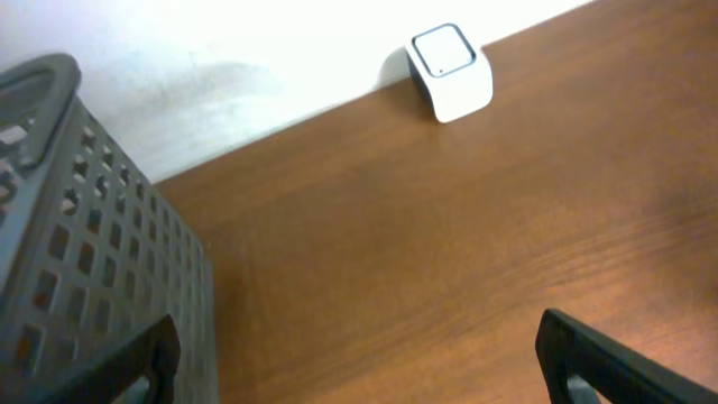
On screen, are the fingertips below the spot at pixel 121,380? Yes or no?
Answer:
No.
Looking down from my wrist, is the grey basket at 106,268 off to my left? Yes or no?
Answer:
Yes.
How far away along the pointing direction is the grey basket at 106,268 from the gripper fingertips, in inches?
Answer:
About 5.9 in.
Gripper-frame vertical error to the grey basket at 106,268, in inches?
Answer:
Down 3.5 in.
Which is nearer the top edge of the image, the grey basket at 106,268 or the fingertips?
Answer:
The grey basket at 106,268.
